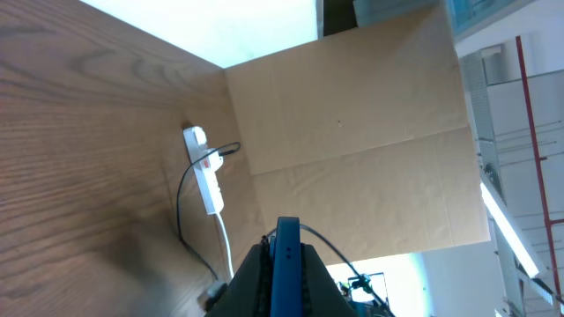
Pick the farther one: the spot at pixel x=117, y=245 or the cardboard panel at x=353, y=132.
The cardboard panel at x=353, y=132 lies farther out.
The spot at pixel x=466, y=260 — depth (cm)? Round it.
348 cm, roughly.
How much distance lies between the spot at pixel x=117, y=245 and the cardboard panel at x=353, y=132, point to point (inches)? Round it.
Close to 31 in.
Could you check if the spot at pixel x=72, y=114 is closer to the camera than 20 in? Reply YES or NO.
YES.
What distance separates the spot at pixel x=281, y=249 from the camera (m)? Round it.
About 0.08 m.
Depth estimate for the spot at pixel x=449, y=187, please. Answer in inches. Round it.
Its depth is about 38 in.
